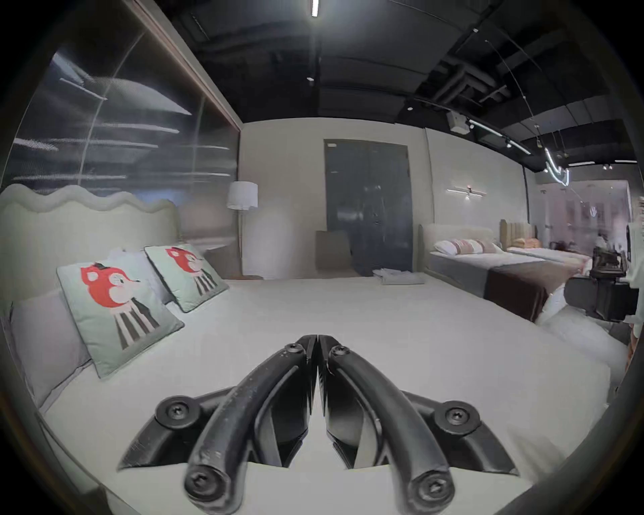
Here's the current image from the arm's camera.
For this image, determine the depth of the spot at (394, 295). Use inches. Approximately 37.1 inches.
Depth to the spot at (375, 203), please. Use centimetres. Roughly 286.5 centimetres from the viewpoint.
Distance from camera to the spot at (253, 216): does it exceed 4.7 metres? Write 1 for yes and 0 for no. 0
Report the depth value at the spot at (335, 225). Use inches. Approximately 112.8 inches.
